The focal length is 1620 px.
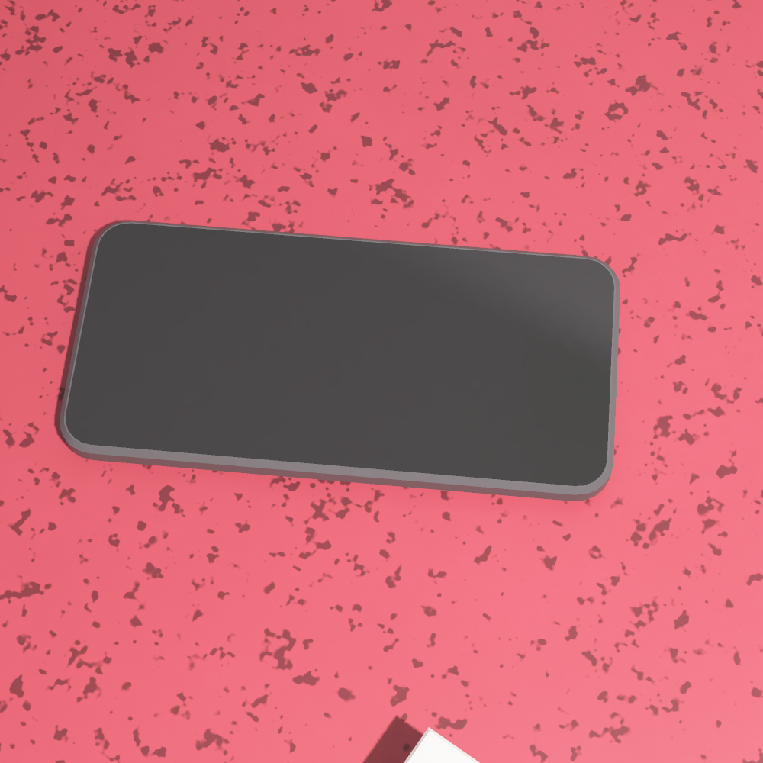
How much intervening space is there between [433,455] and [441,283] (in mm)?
53

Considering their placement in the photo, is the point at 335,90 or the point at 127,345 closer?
the point at 127,345

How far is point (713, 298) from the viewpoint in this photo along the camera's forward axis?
0.473 m

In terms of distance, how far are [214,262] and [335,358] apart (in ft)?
0.155

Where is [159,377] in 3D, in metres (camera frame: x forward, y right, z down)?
(0.455, -0.062, -0.001)

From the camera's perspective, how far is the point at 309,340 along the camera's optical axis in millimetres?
460

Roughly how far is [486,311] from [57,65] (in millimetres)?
161

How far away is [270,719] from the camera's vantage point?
42.3 cm

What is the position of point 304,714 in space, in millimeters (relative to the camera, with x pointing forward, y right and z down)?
(424, -20, 87)

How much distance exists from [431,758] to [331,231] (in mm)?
166

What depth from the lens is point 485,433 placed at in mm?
447

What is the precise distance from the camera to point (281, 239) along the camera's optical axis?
1.553ft

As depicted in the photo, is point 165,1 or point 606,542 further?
point 165,1

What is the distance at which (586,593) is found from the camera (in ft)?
1.432

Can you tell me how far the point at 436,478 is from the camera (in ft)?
1.452

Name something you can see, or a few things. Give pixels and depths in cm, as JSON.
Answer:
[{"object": "phone", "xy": [346, 360], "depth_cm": 45.7}]

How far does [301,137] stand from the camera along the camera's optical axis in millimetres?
498

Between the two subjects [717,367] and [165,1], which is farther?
[165,1]
